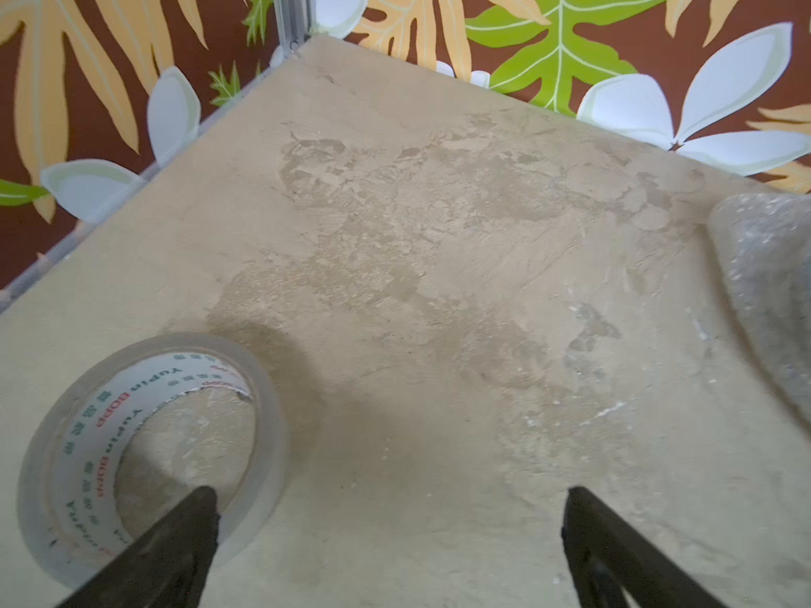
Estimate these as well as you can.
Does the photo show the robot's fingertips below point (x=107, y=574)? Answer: No.
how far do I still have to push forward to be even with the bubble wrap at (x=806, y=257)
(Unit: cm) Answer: The bubble wrap at (x=806, y=257): 16cm.
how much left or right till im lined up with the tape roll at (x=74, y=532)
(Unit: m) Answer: 0.12m left.
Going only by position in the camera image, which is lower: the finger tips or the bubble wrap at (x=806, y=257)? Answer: In the camera image, the finger tips appear lower than the bubble wrap at (x=806, y=257).
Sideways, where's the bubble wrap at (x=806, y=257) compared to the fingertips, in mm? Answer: 280mm right or so.
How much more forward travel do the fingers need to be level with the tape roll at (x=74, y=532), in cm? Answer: Roughly 2cm.
